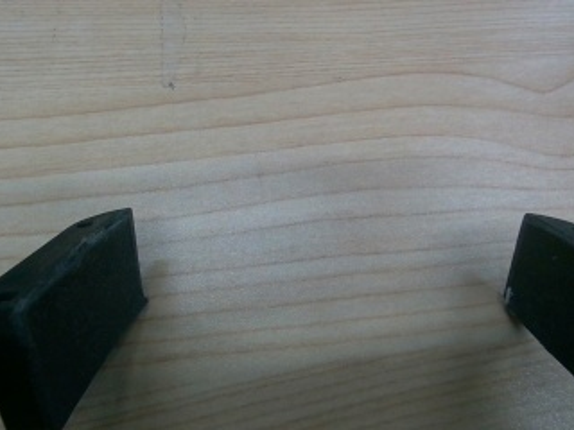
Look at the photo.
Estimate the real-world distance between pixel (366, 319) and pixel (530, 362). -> approximately 40 millimetres
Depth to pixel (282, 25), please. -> approximately 140 millimetres
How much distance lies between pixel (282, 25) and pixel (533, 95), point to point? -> approximately 89 millimetres
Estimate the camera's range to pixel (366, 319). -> approximately 98 millimetres
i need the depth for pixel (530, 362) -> approximately 94 millimetres
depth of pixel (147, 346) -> approximately 95 millimetres
